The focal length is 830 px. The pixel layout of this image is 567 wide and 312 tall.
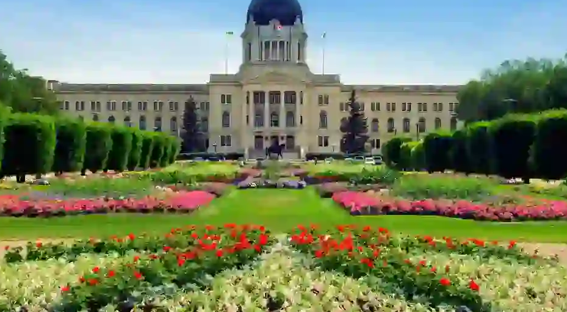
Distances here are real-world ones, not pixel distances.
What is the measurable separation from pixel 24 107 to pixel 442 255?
7310 cm

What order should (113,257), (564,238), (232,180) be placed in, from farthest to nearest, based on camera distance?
1. (232,180)
2. (564,238)
3. (113,257)

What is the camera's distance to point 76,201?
24.1 meters

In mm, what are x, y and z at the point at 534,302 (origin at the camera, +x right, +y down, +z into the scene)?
(2788, 1629, 9228)

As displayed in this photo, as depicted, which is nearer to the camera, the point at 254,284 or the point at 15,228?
the point at 254,284

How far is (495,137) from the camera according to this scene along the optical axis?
44825 mm

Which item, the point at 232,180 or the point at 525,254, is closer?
the point at 525,254

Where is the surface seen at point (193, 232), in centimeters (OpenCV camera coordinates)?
(-142, 120, 1307)

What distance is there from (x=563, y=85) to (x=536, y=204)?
1816 inches

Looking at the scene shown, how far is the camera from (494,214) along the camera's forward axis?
73.5 ft

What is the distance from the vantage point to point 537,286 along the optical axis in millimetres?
9941

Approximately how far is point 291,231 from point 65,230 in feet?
23.2

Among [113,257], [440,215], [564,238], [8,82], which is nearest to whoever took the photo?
[113,257]

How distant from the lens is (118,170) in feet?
188

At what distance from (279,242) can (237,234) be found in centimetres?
76

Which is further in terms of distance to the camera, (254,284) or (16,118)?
(16,118)

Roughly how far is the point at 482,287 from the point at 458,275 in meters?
0.93

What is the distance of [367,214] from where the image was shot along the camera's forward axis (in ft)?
76.7

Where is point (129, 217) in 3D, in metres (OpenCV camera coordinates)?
(-4.25, 1.68, 22.81)

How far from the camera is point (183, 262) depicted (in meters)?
9.73

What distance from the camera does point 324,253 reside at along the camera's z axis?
10930mm

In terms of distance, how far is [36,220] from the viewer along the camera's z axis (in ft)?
71.3

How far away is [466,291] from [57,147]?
41.8 metres
